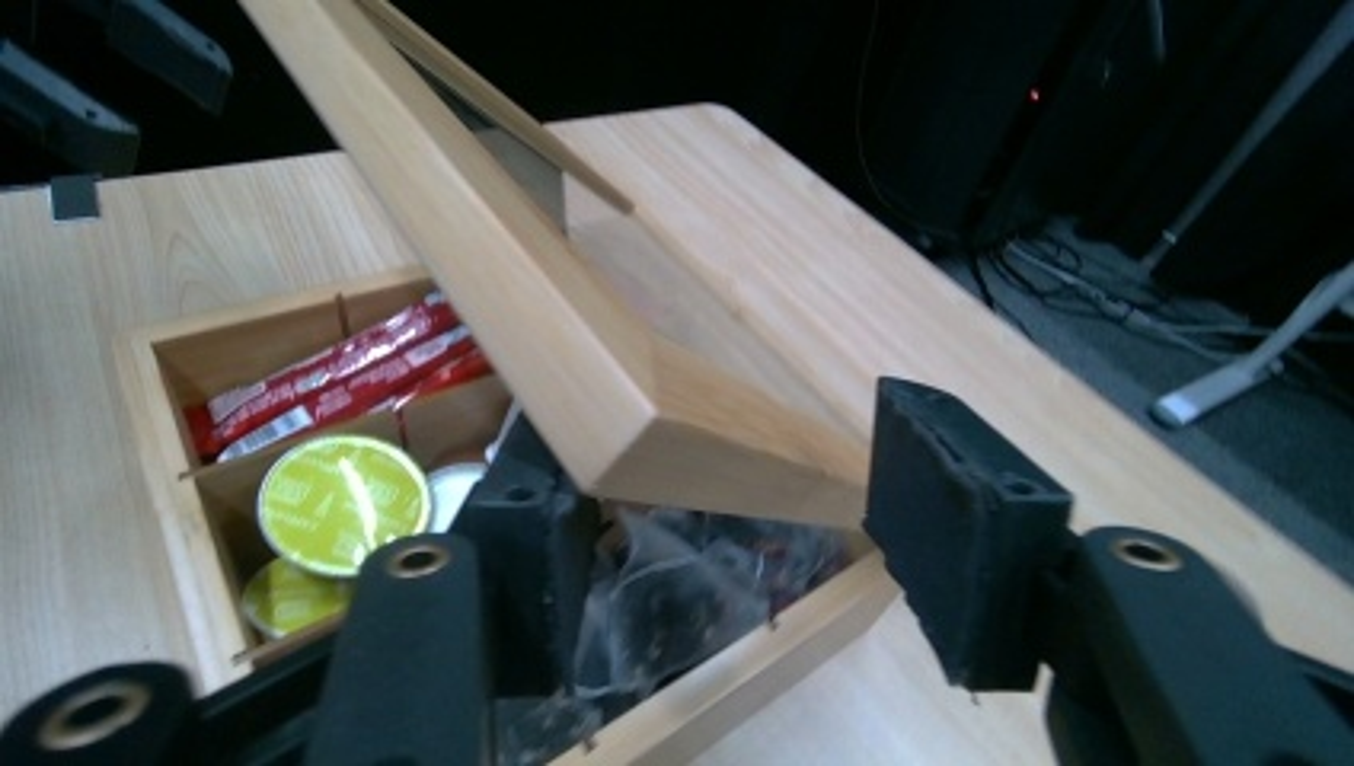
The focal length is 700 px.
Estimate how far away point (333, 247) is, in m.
0.423
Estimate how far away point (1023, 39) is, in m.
1.356
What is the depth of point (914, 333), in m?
0.473
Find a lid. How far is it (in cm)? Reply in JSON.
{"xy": [346, 502], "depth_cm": 23.1}
